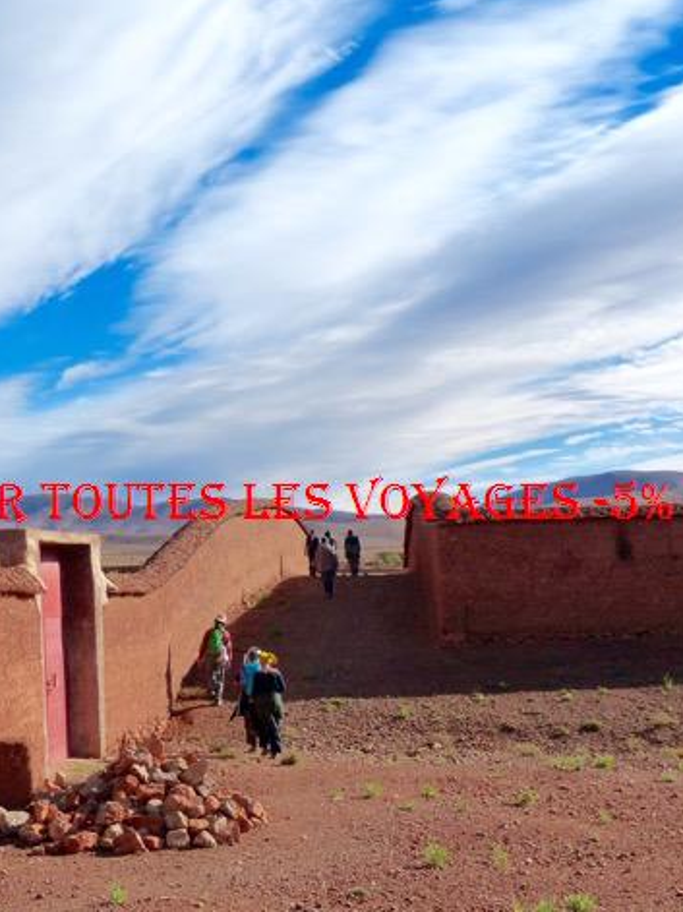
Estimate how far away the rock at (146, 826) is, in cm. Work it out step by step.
Endpoints: (127, 822), (164, 827)
Actual size ≈ 32.5 cm
Size in the image = √((164 − 127)² + (827 − 822)²) = 37 px
Focal length ≈ 1220 px
Distance = focal length × actual size / size in the image = 1220 × 32.5 / 37 = 1071.6 cm
